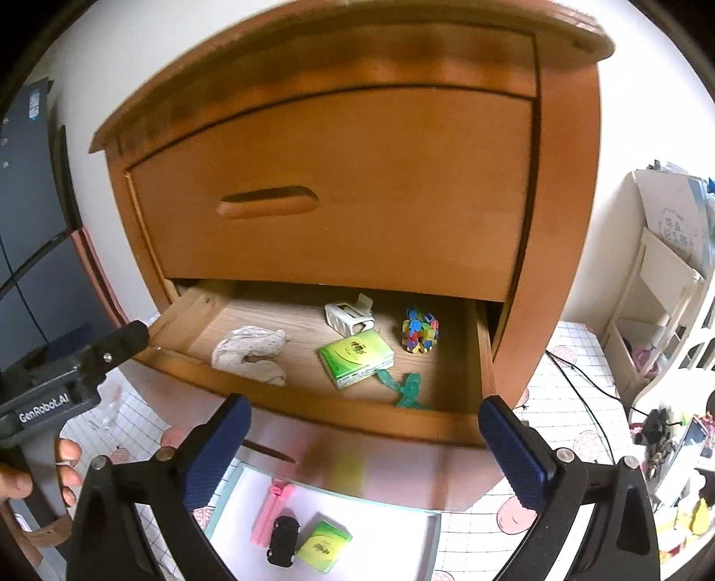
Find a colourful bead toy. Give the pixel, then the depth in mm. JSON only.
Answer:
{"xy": [420, 333], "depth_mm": 275}

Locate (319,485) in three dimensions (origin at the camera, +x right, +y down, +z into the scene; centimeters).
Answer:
(-4.0, 15.7, 21.5)

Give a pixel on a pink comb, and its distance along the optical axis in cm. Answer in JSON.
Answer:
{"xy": [270, 513], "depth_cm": 27.8}

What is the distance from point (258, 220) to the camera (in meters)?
0.20

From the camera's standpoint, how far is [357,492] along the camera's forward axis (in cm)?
20.0

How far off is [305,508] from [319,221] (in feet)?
1.17

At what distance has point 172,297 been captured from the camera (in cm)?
29.8

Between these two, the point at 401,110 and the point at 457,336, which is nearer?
the point at 401,110

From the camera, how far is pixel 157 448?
0.36m

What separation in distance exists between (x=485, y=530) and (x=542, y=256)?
1.127ft

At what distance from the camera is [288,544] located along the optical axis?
0.24 meters

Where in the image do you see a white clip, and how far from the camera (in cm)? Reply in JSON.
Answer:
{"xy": [349, 317], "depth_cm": 30.2}

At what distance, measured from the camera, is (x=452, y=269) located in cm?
18.6

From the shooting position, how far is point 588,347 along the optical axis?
18.53 inches

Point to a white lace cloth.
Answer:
(250, 349)

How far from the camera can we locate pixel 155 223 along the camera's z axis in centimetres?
22.8

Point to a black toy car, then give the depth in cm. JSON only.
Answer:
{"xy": [282, 540], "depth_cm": 24.6}

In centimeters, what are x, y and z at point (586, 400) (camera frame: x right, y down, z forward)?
(42.7, 16.2, 37.5)

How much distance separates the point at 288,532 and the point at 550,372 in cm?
52.6

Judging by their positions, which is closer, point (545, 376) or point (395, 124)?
point (395, 124)

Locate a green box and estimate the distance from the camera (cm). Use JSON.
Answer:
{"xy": [357, 357], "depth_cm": 26.4}

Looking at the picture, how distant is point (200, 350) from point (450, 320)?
12.64 inches

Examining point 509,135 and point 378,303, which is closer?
point 509,135
